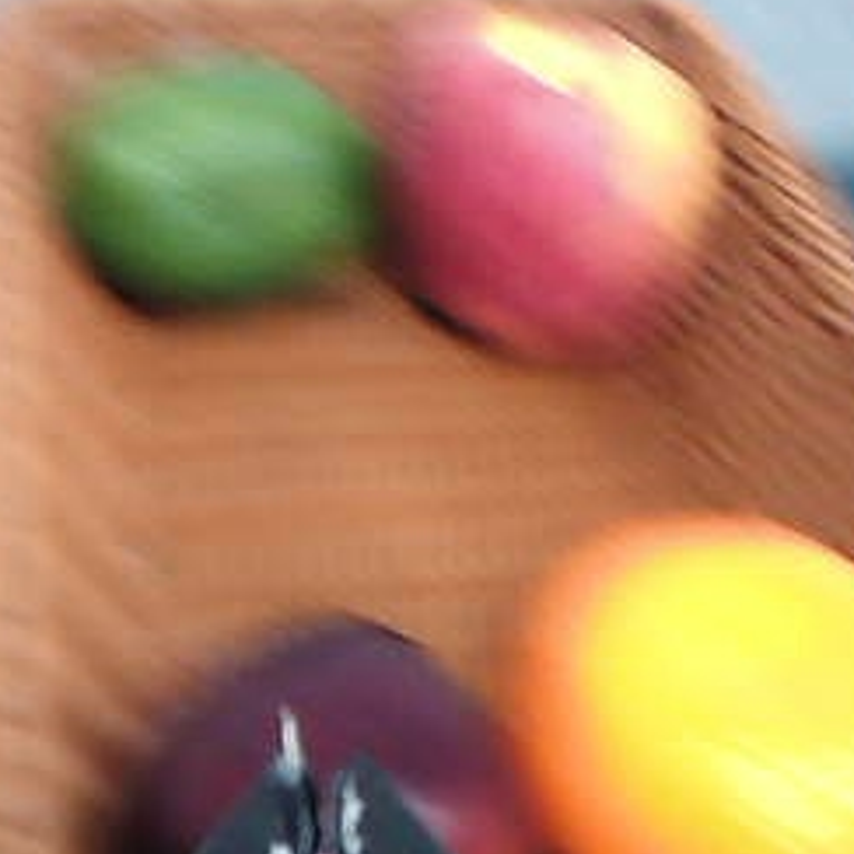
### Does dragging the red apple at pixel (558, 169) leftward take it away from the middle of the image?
No

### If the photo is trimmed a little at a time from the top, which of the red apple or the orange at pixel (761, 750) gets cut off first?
The red apple

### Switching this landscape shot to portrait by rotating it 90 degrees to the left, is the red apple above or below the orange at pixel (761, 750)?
Below

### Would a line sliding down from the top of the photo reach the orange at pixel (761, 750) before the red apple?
No

